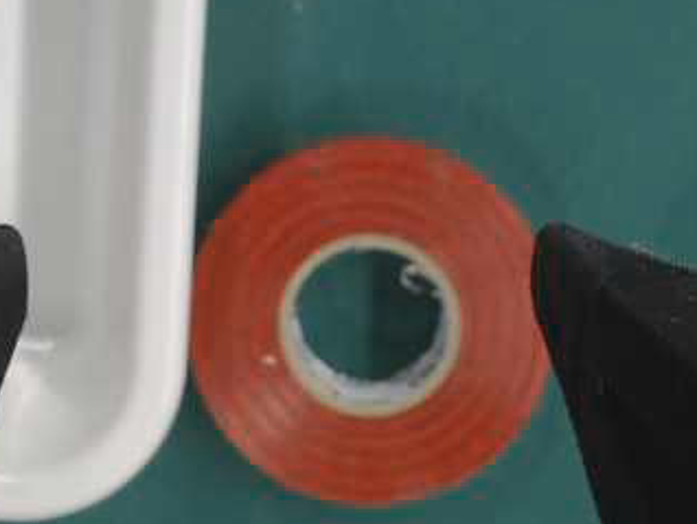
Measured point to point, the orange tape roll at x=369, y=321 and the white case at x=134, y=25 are 8.1 cm apart.
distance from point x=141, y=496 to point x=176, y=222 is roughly 7.9 cm
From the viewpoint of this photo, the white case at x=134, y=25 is 26.6 cm away.
